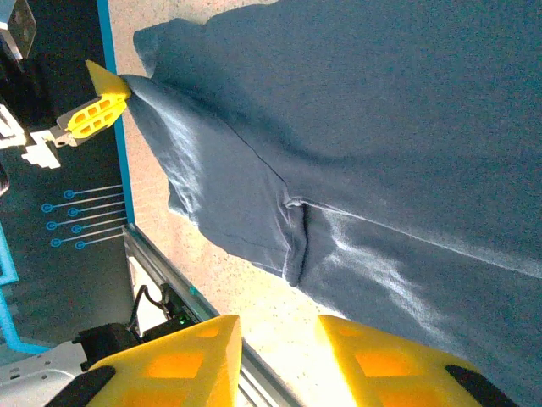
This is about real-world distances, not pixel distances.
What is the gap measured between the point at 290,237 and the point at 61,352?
32.8 cm

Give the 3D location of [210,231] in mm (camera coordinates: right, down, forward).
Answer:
(-69, 27, 372)

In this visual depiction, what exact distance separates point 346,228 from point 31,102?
25.7 centimetres

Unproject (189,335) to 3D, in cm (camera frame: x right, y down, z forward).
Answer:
(-1.9, 3.0, 7.6)

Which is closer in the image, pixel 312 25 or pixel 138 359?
pixel 138 359

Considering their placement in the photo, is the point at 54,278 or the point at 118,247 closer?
the point at 54,278

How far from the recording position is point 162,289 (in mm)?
558

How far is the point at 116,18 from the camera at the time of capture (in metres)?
0.47

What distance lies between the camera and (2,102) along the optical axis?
0.23 meters

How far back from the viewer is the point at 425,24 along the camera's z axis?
15.6 cm

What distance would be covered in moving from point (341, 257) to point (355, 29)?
0.14 metres

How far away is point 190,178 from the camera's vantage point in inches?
13.41

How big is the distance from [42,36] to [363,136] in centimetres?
57.2

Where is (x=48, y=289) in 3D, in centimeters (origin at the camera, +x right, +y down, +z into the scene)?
(-44.4, 16.4, 65.2)

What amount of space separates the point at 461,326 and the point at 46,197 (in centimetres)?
66.8

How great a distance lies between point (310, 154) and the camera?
23.3cm

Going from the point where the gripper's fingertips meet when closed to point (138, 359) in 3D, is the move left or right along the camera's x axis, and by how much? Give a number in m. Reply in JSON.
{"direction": "left", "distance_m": 0.028}

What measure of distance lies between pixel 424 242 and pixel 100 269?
2.317 ft

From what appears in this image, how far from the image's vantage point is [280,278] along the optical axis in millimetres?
295

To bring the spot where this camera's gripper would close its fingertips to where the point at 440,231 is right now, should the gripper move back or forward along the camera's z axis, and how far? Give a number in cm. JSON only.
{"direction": "forward", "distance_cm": 7.9}

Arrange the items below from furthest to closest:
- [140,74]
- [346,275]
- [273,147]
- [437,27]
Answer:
[140,74]
[273,147]
[346,275]
[437,27]

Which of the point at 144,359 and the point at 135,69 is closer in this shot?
the point at 144,359

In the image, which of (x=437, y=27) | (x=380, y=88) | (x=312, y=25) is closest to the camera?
(x=437, y=27)

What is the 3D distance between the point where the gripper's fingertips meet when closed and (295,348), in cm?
23.0

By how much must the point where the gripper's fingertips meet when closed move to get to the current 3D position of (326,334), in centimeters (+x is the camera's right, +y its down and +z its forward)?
(1.1, -0.5, -1.7)

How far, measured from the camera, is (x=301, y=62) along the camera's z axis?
0.723ft

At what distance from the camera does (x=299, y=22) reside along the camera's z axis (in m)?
0.21
